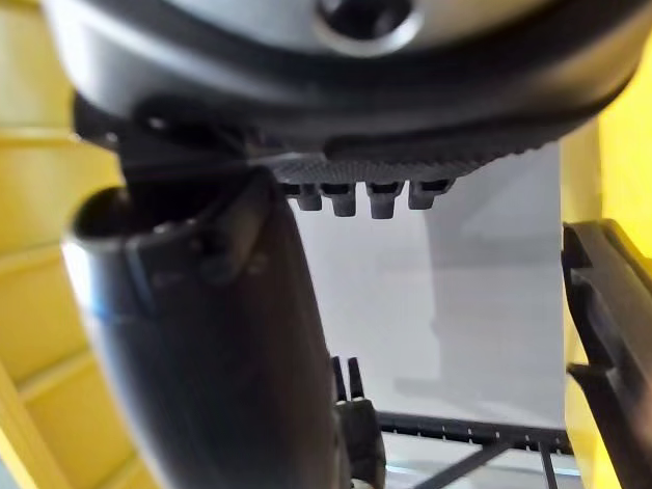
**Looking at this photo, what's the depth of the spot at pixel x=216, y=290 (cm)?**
The camera is 5.1 centimetres from the spot at pixel x=216, y=290.

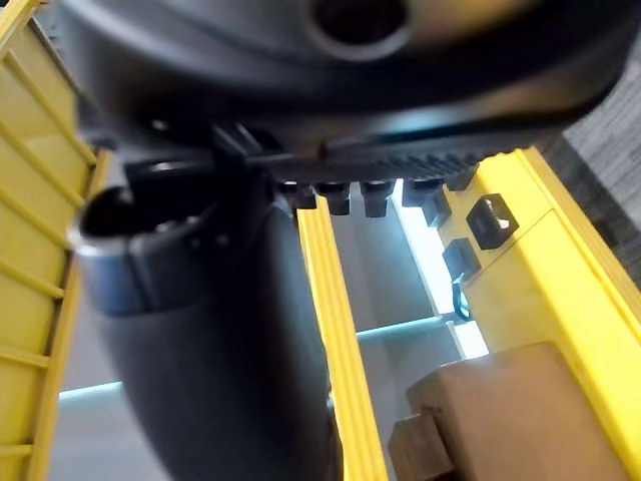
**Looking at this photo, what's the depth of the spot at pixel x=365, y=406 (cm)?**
The camera is 40.9 centimetres from the spot at pixel x=365, y=406.

